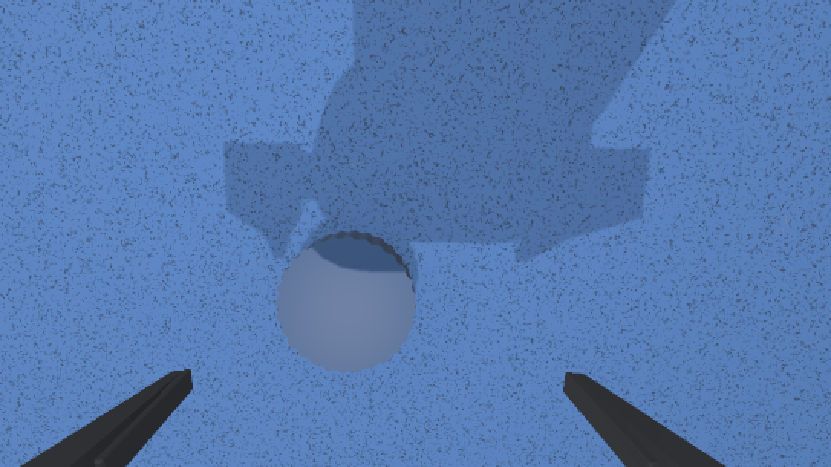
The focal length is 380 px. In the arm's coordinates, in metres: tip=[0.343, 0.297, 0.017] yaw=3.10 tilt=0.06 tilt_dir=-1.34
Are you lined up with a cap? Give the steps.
Cap: pixel (346, 302)
Where the gripper would land: (381, 321)
Gap right in the picture ≈ -0.013 m
Gap up in the picture ≈ 0.007 m
Picture right, in the arm's axes = (cos(yaw), sin(yaw)) = (cos(3.10), sin(3.10)) = (-0.999, 0.042)
Picture up, in the arm's axes = (-sin(yaw), cos(yaw)) = (-0.042, -0.999)
Move = gap right × picture right + gap up × picture up = -0.013 × (-0.999, 0.042) + 0.007 × (-0.042, -0.999) = (0.013, -0.008) m
New position = tip + move = (0.343, 0.297) + (0.013, -0.008) = (0.356, 0.289) m
Length of the move = √(0.013² + (-0.008)²) = 0.015 m
Lined up (within 0.02 m)? 0.015 < 0.02, so yes
